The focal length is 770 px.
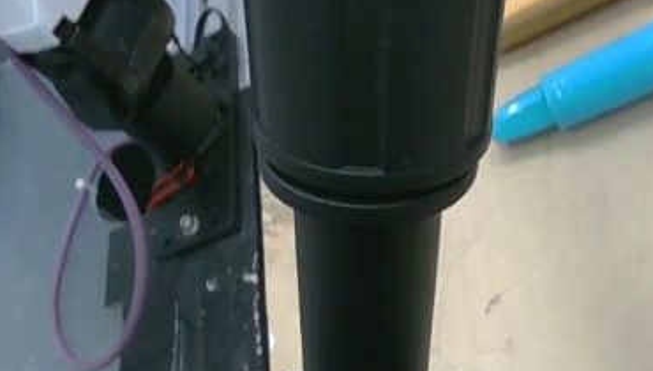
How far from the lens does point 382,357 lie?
93 mm

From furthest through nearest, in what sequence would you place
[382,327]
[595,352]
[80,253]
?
[80,253] > [595,352] > [382,327]

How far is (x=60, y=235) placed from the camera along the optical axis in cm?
61.4

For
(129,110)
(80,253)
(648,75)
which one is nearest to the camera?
(648,75)

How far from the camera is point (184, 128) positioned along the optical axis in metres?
0.545

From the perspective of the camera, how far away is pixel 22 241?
638mm

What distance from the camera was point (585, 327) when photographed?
0.355 metres

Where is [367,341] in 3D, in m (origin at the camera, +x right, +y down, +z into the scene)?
(0.005, 0.019, 0.092)

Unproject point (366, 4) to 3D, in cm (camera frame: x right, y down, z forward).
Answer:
(0.3, -1.5, 6.5)

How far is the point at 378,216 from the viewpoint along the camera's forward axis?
78 mm

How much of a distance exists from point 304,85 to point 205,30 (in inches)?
23.91

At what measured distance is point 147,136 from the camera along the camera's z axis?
0.539 m

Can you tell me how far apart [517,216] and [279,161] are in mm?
348

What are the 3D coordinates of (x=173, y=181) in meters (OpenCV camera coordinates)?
(-0.109, -0.002, 0.563)

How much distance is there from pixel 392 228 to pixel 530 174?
0.353 meters

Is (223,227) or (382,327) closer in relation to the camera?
(382,327)

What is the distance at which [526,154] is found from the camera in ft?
1.397

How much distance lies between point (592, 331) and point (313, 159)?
0.314 meters

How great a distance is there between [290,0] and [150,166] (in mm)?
522

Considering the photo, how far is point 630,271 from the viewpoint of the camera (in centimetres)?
35.8

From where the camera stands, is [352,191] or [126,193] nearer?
[352,191]

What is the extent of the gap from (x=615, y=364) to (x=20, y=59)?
1.241ft

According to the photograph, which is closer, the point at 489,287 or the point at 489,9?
the point at 489,9
